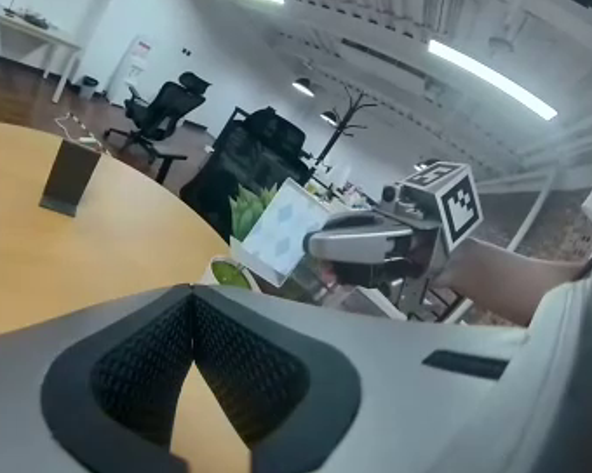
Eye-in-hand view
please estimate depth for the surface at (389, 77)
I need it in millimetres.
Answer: 3970 mm.
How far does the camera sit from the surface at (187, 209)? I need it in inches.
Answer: 31.7 in.
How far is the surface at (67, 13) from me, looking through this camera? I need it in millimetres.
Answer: 1569 mm.
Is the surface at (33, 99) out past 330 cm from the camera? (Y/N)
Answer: N.
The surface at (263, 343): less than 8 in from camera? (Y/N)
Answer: Y.
